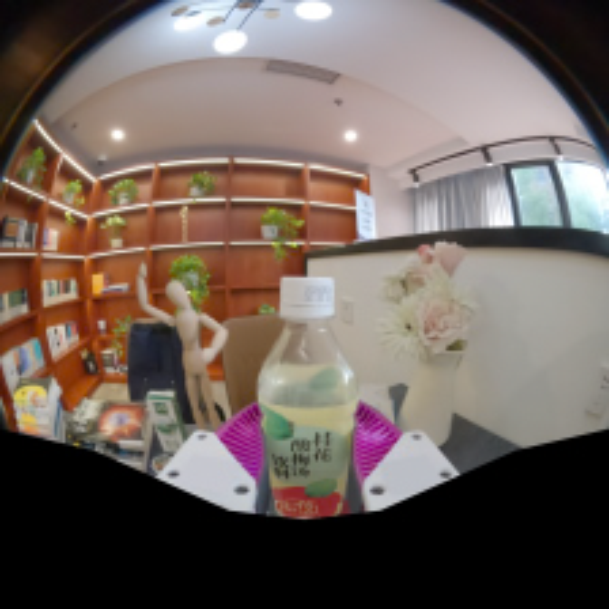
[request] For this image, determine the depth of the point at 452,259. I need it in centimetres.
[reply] about 34.5cm
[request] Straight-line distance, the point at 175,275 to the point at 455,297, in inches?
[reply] about 88.0in
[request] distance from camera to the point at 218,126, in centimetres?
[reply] about 156.1cm
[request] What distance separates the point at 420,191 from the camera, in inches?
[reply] about 102.0in
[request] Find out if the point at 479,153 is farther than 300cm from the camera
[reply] no
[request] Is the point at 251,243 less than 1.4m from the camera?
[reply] no
